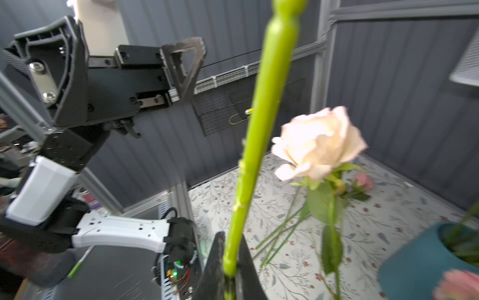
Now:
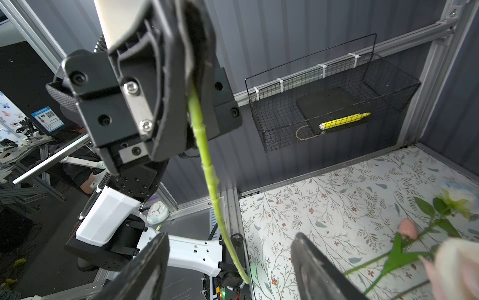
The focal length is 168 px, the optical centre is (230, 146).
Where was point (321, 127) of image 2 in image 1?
[246, 112]
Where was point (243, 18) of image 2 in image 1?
[176, 22]
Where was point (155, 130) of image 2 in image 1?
moved
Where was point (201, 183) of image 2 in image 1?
[149, 182]
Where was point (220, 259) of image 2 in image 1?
[166, 235]
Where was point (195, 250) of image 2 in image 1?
[141, 228]
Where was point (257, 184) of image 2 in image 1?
[205, 175]
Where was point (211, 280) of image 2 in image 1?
[162, 266]
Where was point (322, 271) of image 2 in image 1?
on the gripper
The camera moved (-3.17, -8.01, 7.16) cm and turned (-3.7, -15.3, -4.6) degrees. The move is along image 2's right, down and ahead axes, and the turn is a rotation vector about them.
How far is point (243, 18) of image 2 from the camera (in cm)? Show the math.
Match in image 1: (176, 22)
Lens distortion: small, but non-square pixels can throw off triangulation
Depth: about 42.7 cm
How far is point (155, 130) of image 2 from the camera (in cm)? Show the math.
Match in image 1: it moved, so can't triangulate
Depth: about 8.7 cm
